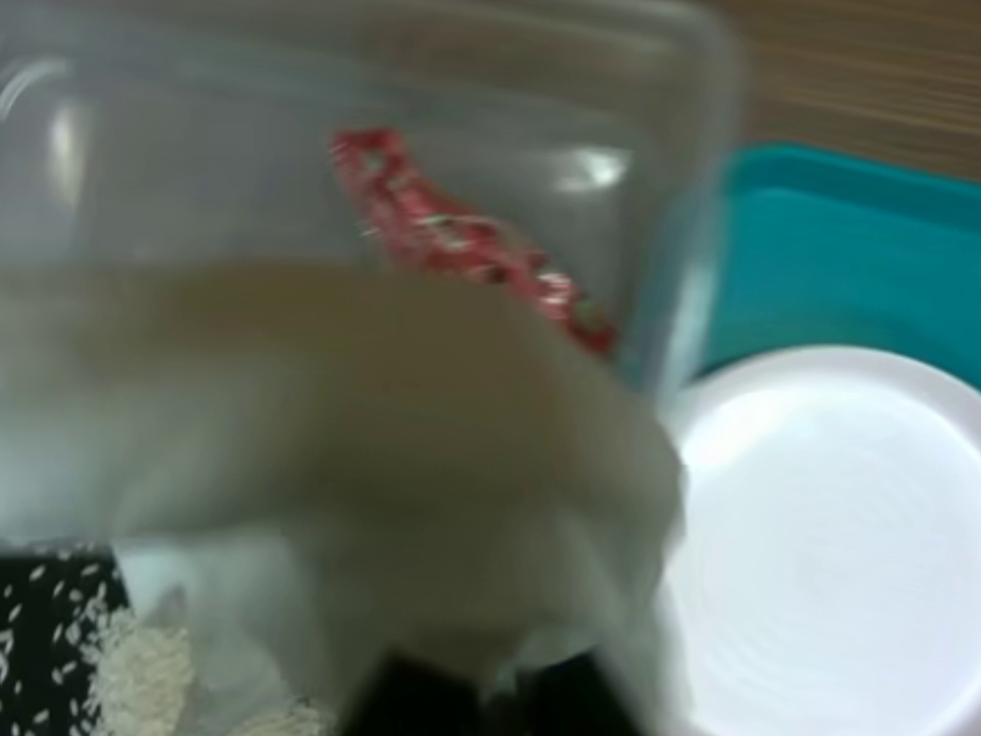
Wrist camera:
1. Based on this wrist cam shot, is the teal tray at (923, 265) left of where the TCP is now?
No
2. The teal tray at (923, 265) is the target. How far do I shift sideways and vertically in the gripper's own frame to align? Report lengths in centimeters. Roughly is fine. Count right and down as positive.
(18, 2)
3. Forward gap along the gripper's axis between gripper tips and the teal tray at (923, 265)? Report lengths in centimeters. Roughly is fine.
22
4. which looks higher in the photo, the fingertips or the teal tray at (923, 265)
The teal tray at (923, 265)
